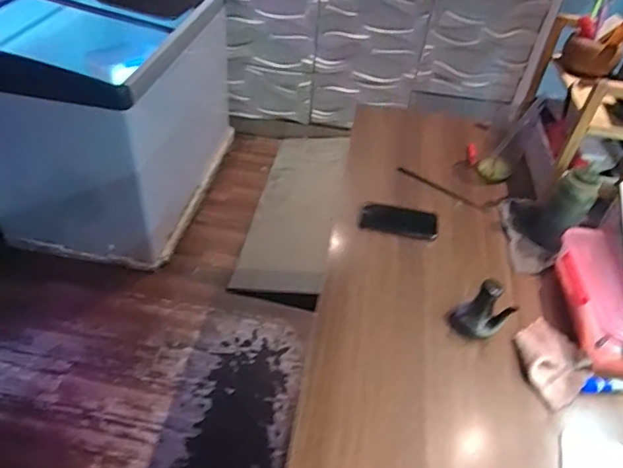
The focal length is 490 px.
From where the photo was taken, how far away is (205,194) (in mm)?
2329

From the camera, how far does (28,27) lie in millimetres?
1870

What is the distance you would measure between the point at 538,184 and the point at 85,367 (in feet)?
4.873

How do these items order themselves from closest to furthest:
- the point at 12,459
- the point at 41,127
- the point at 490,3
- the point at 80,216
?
the point at 12,459
the point at 41,127
the point at 80,216
the point at 490,3

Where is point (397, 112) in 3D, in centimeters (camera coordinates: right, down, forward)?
(23.2, -32.7, 132.4)

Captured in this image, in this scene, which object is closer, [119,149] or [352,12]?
[119,149]

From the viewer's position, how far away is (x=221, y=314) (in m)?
1.849

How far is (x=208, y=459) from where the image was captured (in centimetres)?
144.0

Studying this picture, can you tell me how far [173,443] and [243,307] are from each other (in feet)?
1.834

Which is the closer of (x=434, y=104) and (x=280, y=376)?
(x=280, y=376)

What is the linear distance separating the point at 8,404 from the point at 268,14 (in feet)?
6.405

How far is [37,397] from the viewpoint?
1536 mm

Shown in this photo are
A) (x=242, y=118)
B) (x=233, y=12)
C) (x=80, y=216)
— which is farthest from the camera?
(x=242, y=118)

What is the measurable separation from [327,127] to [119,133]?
4.275 feet

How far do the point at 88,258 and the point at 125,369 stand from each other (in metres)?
0.538

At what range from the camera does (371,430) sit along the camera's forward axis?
2.164ft

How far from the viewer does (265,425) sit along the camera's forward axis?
151.0 cm

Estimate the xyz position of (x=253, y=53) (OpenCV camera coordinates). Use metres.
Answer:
(-0.297, -0.925, 2.524)

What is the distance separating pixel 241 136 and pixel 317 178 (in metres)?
0.588

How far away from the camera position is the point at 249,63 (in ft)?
8.339

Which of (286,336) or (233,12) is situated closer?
(286,336)

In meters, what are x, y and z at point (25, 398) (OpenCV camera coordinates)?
(-0.883, 0.506, 1.515)

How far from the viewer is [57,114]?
61.54 inches
